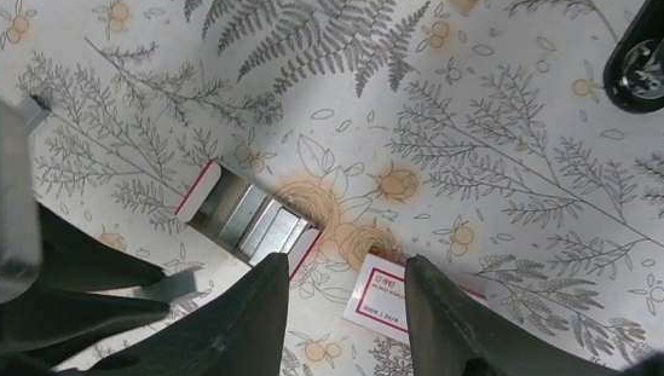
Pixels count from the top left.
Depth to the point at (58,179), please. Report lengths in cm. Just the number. 31.1
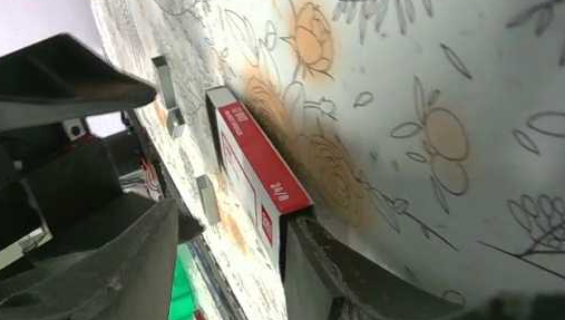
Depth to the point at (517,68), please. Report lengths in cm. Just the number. 6.7
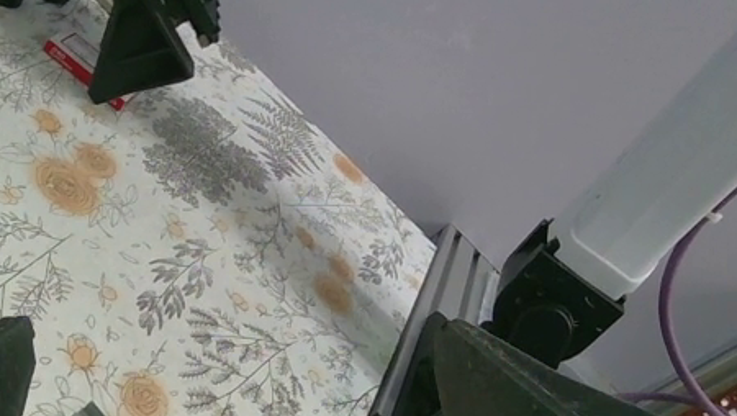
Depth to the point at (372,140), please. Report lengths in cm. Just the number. 81.8
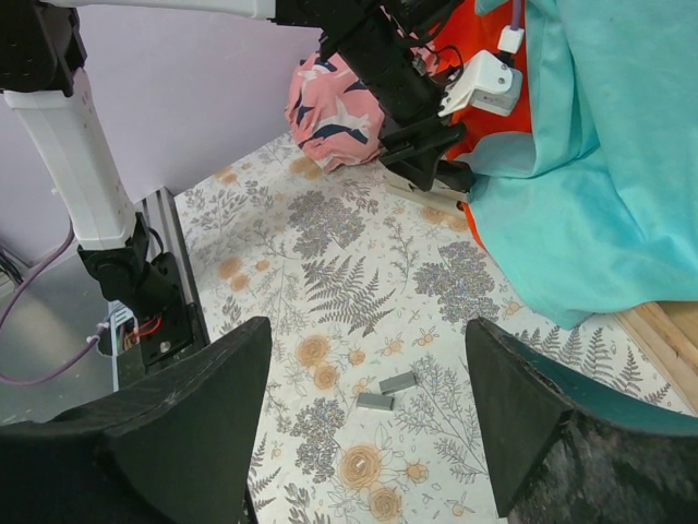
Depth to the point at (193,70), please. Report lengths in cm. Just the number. 79.9
